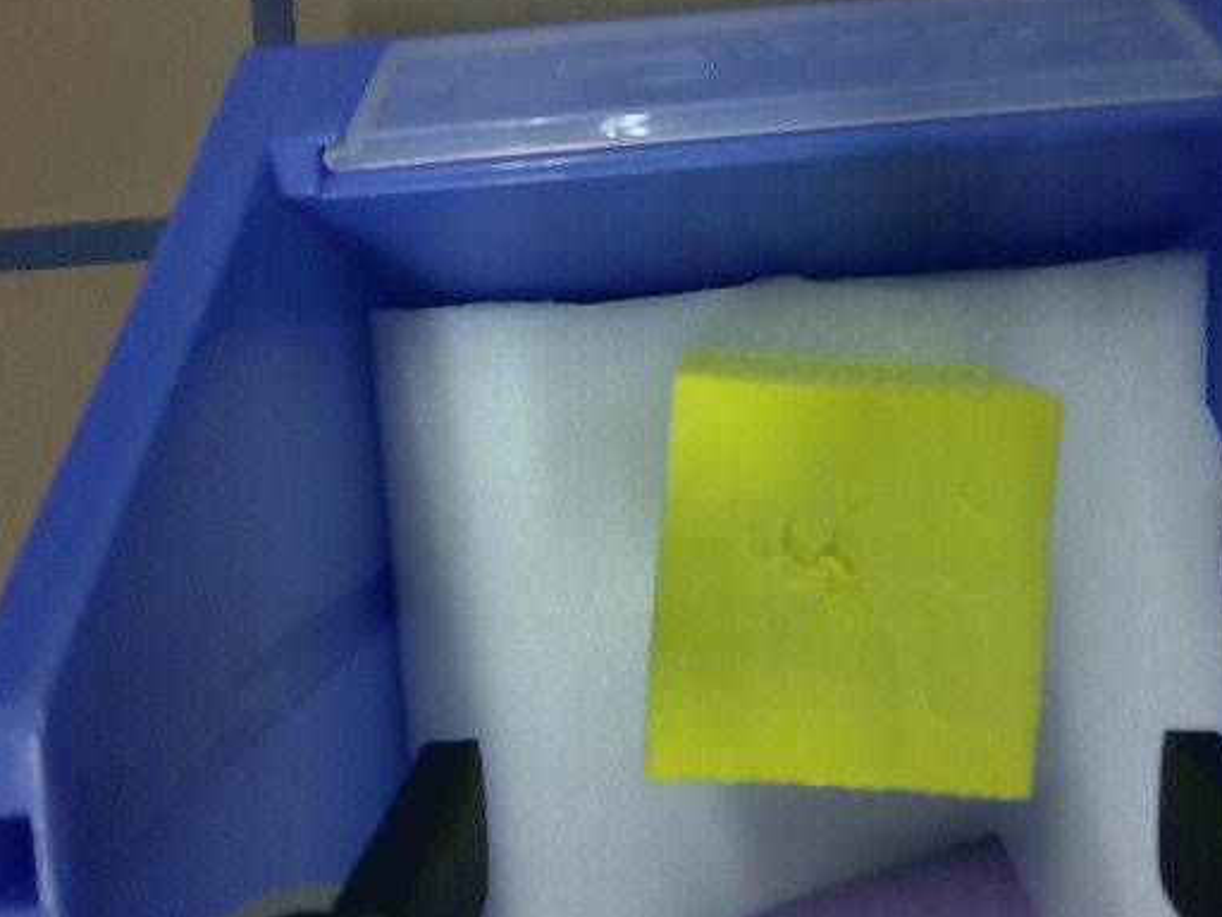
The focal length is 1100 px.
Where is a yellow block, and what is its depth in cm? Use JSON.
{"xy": [855, 567], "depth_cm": 16.3}
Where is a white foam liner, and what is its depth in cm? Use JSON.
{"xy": [516, 581], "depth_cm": 22.7}
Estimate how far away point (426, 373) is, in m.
0.225
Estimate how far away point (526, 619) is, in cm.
22.7
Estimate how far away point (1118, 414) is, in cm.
22.3
